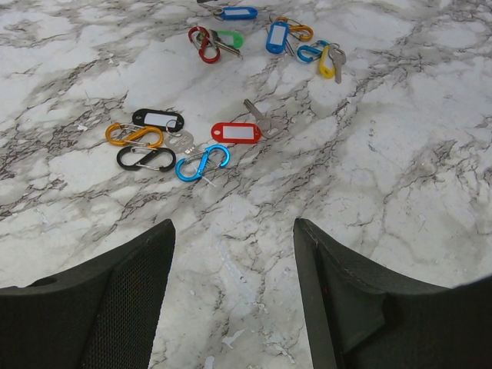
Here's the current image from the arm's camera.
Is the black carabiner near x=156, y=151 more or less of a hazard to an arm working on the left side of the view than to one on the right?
more
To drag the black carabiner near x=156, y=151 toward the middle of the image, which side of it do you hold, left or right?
right
